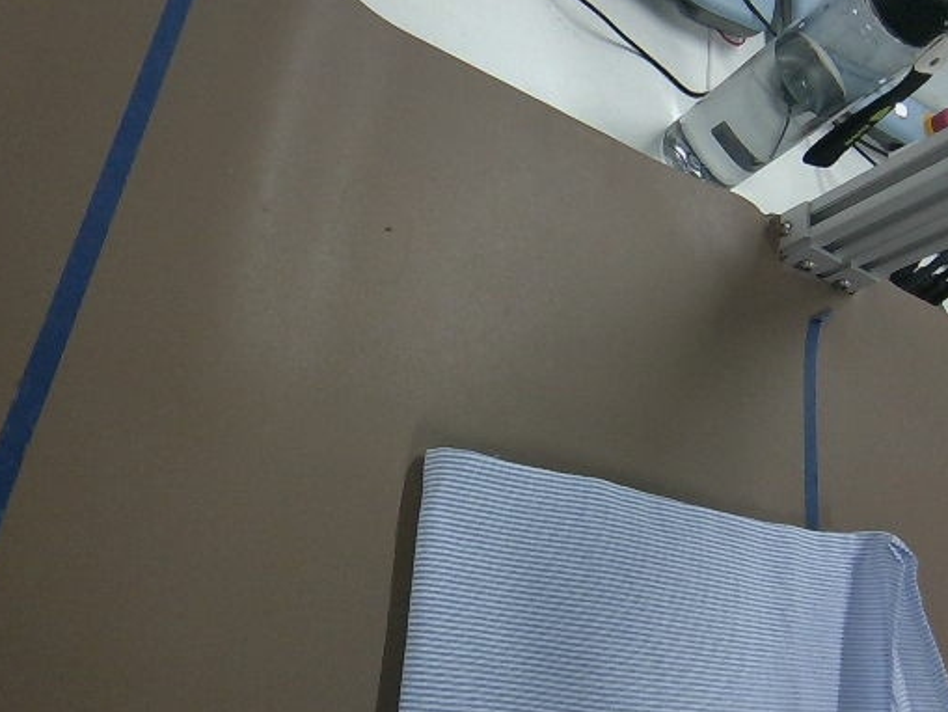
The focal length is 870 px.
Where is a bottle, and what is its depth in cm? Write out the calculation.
Position in the image: (870, 27)
Edge pixels: (802, 18), (866, 98)
Size in pixels = sqrt((866 - 802)**2 + (98 - 18)**2) = 102 px
Actual size ~ 6.7 cm
Depth = focal length * actual size / size in pixels = 870 * 6.7 / 102 = 57.1 cm
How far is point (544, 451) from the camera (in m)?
0.413
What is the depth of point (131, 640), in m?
0.305
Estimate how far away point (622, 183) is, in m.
0.493
